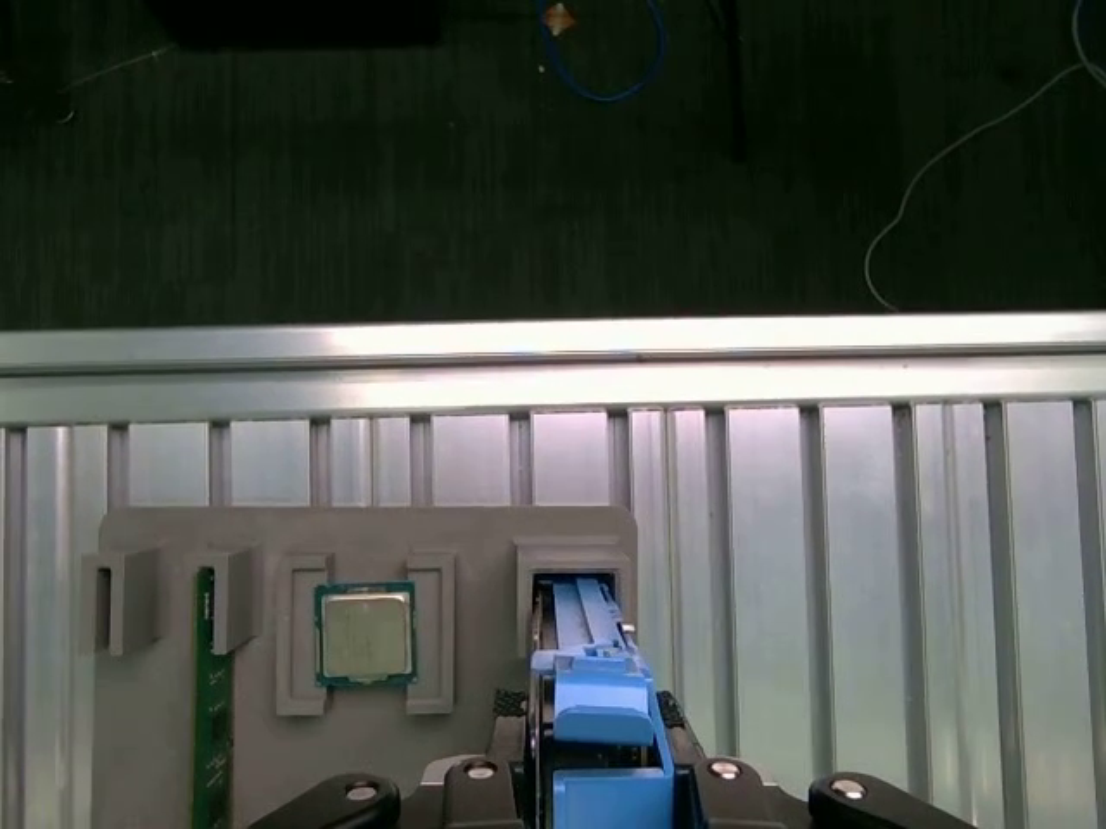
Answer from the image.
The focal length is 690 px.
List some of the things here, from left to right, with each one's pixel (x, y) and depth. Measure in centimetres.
green RAM module: [213, 731]; 24.3 cm
computer processor chip: [365, 632]; 24.9 cm

